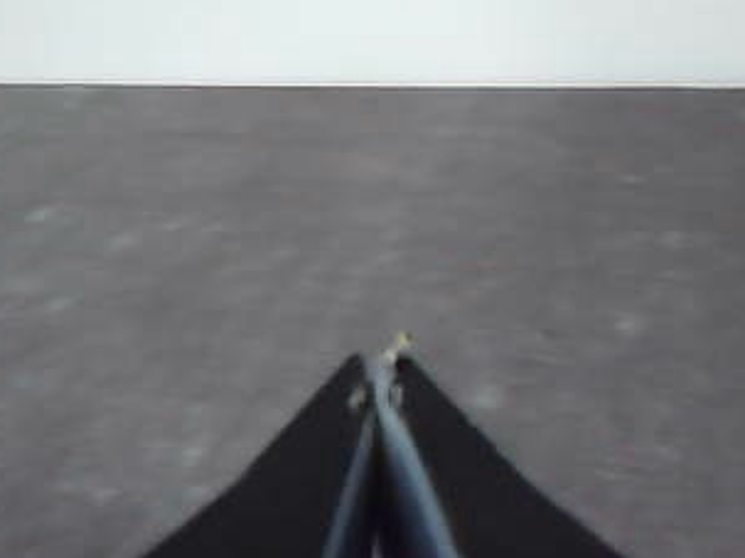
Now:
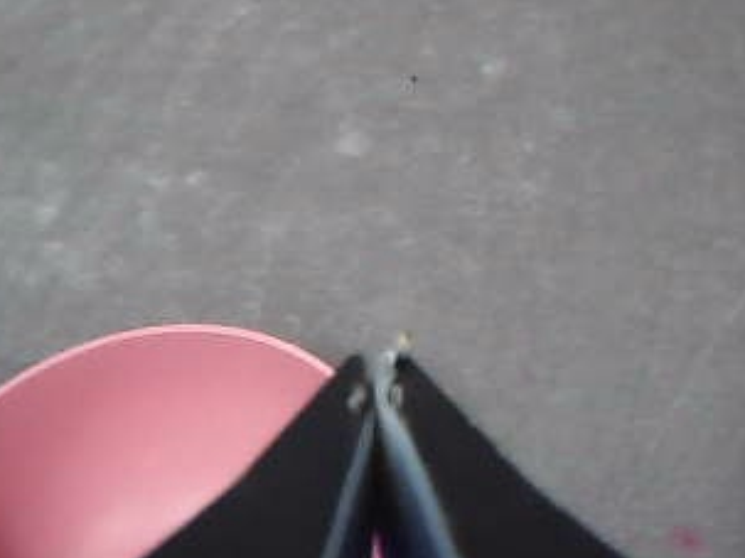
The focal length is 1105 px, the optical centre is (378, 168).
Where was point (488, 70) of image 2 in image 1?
[622, 327]
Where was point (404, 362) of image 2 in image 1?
on the gripper
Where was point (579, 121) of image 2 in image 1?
[715, 386]
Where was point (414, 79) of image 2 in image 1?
[549, 335]
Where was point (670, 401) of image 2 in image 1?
out of view
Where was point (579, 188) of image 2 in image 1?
[717, 456]
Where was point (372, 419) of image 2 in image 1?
on the gripper
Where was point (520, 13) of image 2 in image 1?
[653, 272]
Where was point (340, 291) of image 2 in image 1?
hidden
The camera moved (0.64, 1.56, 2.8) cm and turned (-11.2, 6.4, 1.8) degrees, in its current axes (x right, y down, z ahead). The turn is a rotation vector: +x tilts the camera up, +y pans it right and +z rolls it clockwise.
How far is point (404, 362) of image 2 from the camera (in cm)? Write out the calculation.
Match in image 1: it moves with the camera, so can't triangulate
Estimated depth ≈ 13.6 cm
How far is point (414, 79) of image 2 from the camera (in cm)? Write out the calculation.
Match in image 1: (549, 335)
Lens distortion: small
With the camera's turn undone = (549, 335) rotated by (11.2, -6.4, -1.8) degrees = (425, 113)
Shift in y = 113 - 79 = 34 px
Pixels from centre = 113 - 168 = -55 px
Depth = (focal length · move down - pixels from centre · move ahead) / shift = (1105 · 1.56 - (-55) · 2.8) / 34 = (1723.8 - (-154)) / 34 = 1877.8 / 34 = 55.2 cm
